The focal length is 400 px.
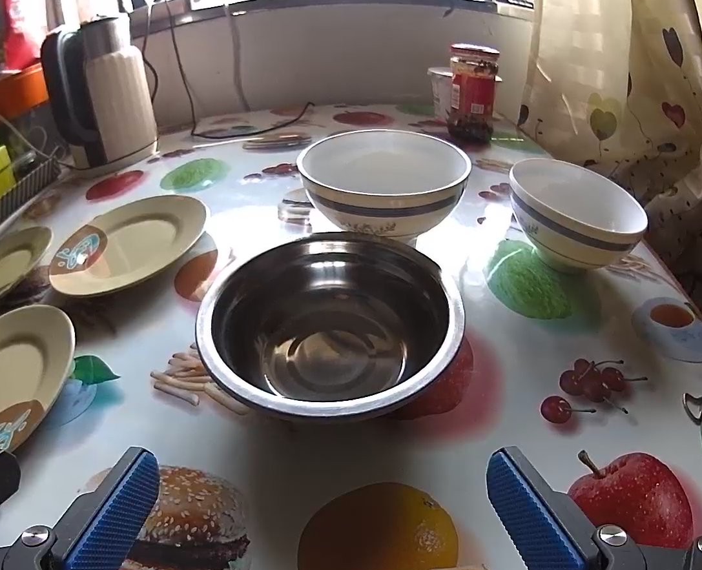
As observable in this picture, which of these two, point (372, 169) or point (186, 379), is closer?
point (186, 379)

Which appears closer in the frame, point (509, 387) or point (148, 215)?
point (509, 387)

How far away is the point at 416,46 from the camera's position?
0.65 m

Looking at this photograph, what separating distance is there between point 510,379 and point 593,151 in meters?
0.54

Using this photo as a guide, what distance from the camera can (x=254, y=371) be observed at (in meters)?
0.20

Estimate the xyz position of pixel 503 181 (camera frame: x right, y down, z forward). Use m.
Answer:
(0.168, -0.117, 0.407)

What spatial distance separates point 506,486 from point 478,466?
0.258 ft

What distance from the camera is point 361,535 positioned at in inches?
5.43

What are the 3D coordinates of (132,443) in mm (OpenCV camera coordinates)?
(-112, 79, 169)

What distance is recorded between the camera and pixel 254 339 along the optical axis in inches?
8.21

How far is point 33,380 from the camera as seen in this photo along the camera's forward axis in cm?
19.5

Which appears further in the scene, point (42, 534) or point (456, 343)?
point (456, 343)

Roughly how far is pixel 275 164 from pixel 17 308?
0.32 metres

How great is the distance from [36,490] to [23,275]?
212mm

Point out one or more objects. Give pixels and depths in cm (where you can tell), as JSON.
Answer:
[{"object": "small white bowl", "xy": [579, 220]}, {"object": "jar", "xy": [473, 91], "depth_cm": 46.8}, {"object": "large white bowl", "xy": [385, 181], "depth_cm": 29.1}, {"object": "steel bowl", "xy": [330, 323], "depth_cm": 22.9}]

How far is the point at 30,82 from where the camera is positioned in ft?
1.51

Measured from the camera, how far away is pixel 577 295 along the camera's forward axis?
256mm

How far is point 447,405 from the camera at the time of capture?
0.622 ft
